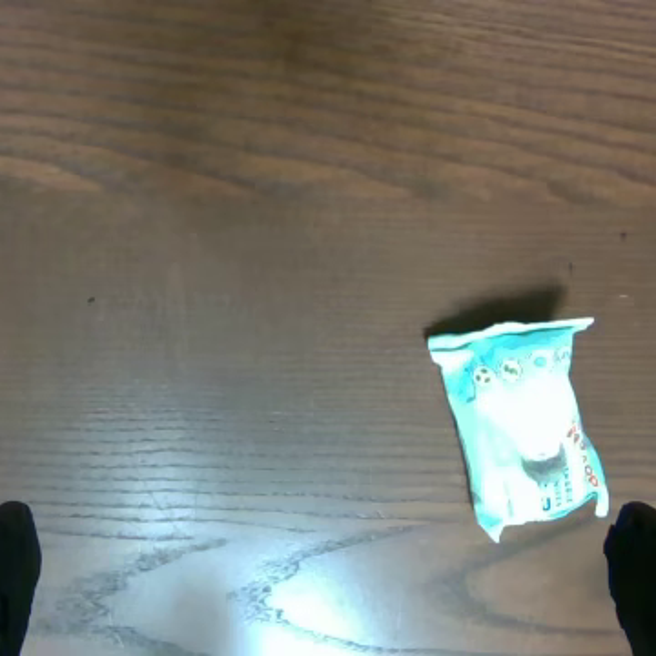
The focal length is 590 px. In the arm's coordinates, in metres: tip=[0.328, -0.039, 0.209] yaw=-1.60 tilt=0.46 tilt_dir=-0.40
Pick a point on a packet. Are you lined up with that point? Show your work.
Packet: pixel (534, 463)
Going straight down, the gripper lands at: (241, 382)
Offset right in the image ≈ 0.156 m
Offset up in the image ≈ -0.044 m
Image right, in the arm's axes = (cos(yaw), sin(yaw)) = (cos(-1.60), sin(-1.60)) = (-0.029, -1.000)
Image up, in the arm's axes = (-sin(yaw), cos(yaw)) = (1.000, -0.029)
Move = offset right × image right + offset up × image up = 0.156 × (-0.029, -1.000) + (-0.044) × (1.000, -0.029) = (-0.049, -0.155) m
Target = tip + move = (0.328, -0.039) + (-0.049, -0.155) = (0.279, -0.194) m
Length of the move = √((-0.049)² + (-0.155)²) = 0.163 m
Lined up (within 0.02 m)? 0.163 ≥ 0.02, so no
